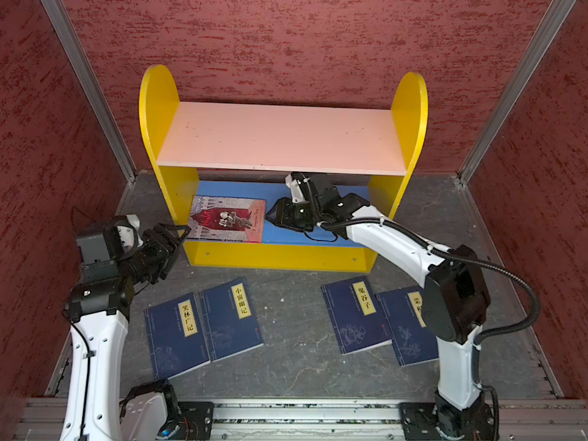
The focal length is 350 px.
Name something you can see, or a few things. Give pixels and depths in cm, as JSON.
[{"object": "aluminium base rail", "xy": [547, 425], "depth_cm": 76.9}]
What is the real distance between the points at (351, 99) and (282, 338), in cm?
69.4
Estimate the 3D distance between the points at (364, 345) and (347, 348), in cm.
4.3
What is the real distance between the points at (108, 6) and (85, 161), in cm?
41.0
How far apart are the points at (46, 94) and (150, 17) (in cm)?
31.0
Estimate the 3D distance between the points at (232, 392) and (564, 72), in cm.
109.1
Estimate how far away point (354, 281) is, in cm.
96.7
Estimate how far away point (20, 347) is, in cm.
74.9
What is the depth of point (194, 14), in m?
0.849
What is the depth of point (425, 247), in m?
0.554
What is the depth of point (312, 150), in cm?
71.0
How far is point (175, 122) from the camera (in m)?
0.764
